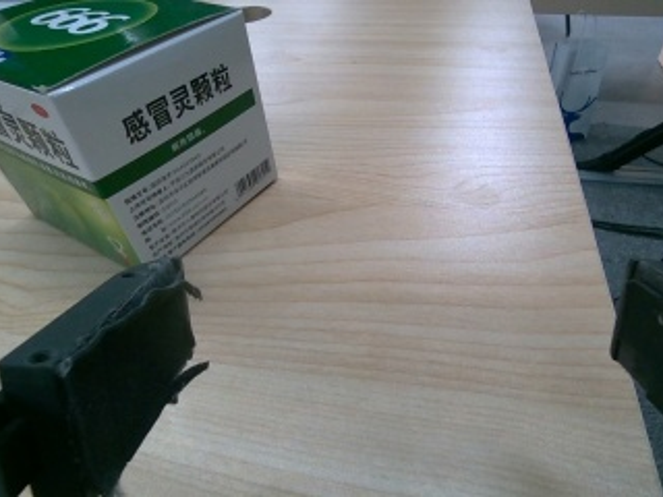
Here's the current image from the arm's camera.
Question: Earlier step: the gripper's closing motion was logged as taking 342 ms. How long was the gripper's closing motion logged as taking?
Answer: 342 ms

Question: What's the depth of the spot at <589, 386> in this frame (cm)?
Answer: 12.2 centimeters.

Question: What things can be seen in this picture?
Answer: A green and white box with Chinese writing, a wood-grain table, two dark gripper fingers, and some dark cables.

Question: Is the spot at <498, 466> less than 20 centimeters from the camera? Return a boolean.
Answer: True

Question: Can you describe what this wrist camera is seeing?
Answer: The camera looks down at a light wood-grain tabletop with a printed carton standing near the upper left. Two dark gripper fingers show at the left and right edges, and the left one has a torn, ragged covering. Beyond the right edge of the table there are dark cables and a grey floor.

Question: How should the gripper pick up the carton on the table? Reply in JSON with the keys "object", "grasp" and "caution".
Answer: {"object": "green and white carton", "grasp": "close the fingers on two opposite side faces", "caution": "use gentle force so the cardboard is not crushed"}

Question: Depth-wise, the spot at <257, 30> or the box @ <123, 125>: which comes first?
Answer: The box @ <123, 125>.

